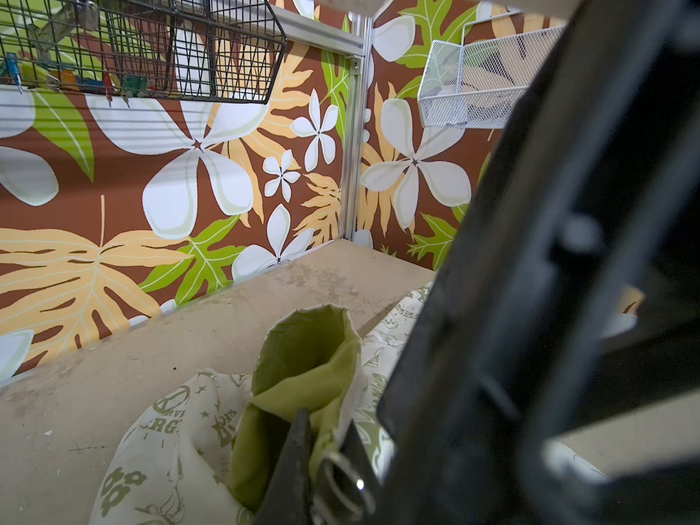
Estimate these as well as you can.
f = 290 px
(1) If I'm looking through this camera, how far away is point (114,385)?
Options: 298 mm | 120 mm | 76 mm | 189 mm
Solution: 298 mm
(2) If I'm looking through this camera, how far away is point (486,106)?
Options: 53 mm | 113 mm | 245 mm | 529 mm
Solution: 529 mm
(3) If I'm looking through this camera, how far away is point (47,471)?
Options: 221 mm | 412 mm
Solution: 221 mm
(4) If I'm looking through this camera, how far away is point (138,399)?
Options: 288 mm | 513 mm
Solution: 288 mm
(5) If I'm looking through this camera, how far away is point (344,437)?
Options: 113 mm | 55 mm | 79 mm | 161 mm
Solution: 79 mm
